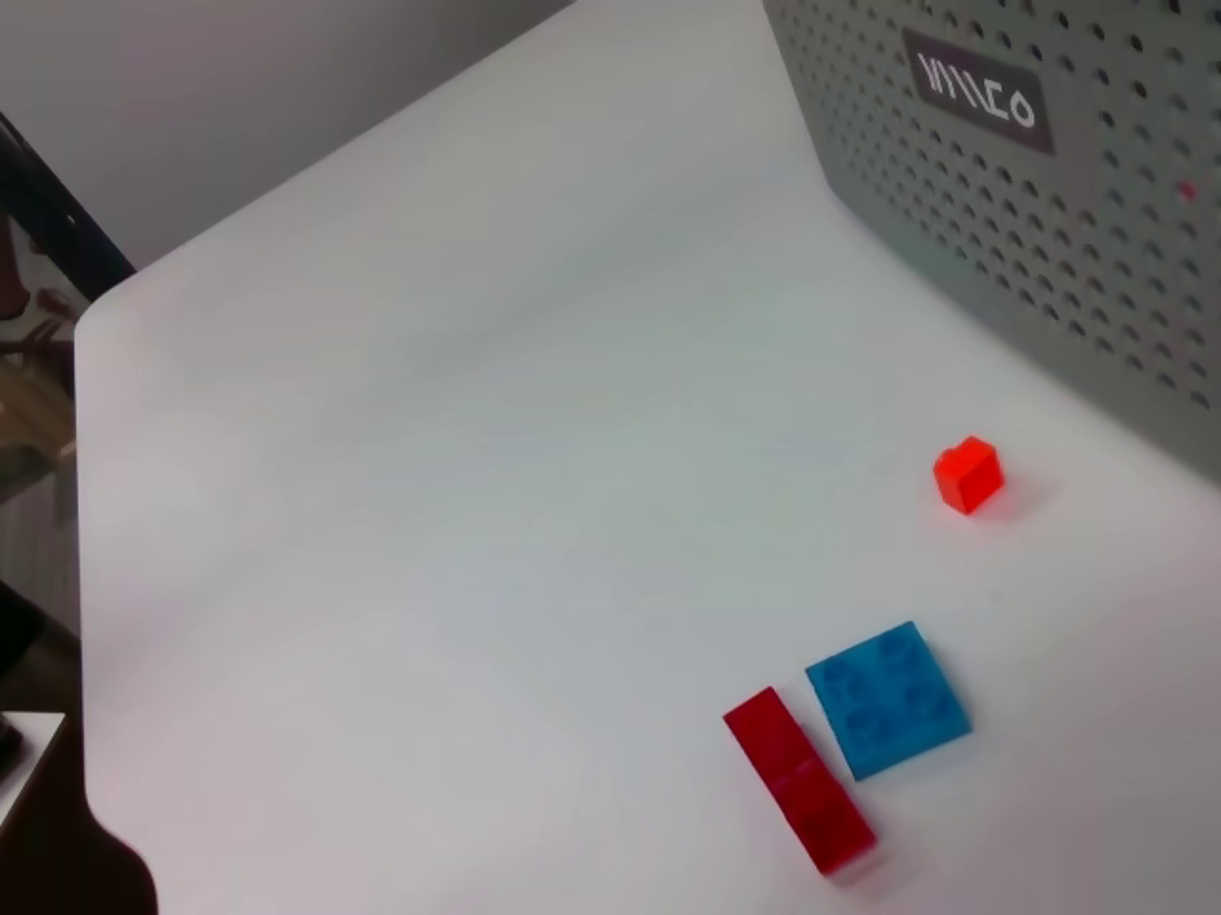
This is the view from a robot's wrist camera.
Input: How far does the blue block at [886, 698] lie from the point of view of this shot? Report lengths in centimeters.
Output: about 29.5 centimeters
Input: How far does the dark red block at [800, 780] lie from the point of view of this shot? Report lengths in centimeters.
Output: about 28.9 centimeters
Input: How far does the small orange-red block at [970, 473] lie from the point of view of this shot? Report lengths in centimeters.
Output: about 32.5 centimeters
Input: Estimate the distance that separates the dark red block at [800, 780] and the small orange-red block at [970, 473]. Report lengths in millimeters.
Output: about 100 millimeters
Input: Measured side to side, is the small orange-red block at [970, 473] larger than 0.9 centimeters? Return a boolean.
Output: true
